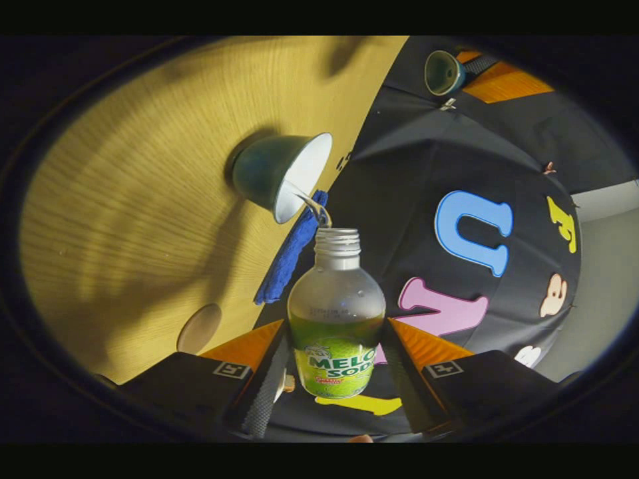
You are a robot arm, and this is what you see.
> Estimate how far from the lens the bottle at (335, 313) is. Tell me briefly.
Depth: 104mm.
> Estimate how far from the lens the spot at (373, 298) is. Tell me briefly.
Depth: 113mm.
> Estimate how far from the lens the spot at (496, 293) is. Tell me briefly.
Depth: 405mm.
